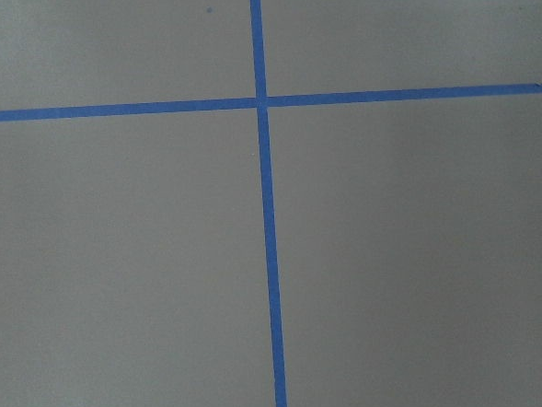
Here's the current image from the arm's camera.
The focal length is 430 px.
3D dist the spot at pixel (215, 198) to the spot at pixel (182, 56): 0.137 m
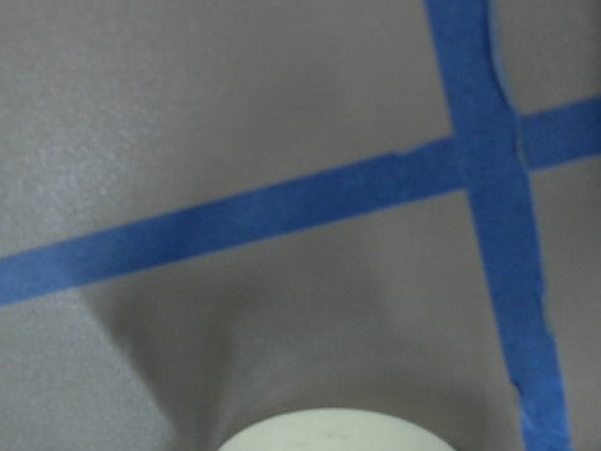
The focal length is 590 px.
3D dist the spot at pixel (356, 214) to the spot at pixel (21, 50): 0.066 m
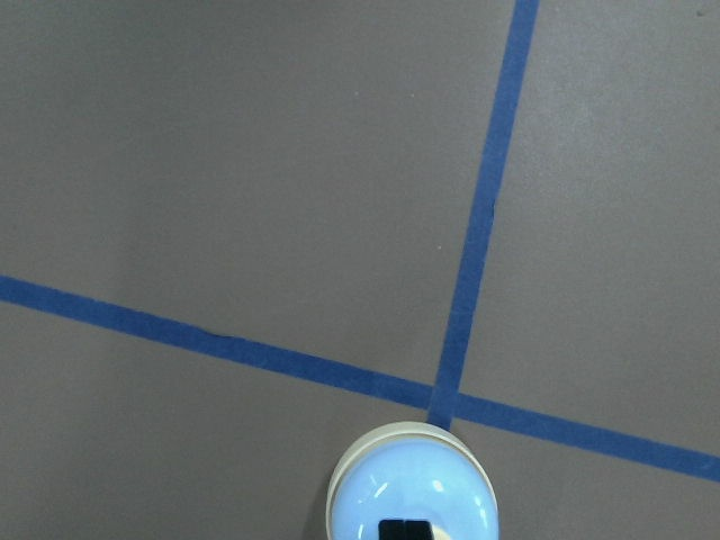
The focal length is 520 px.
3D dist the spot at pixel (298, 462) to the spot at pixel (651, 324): 0.154 m
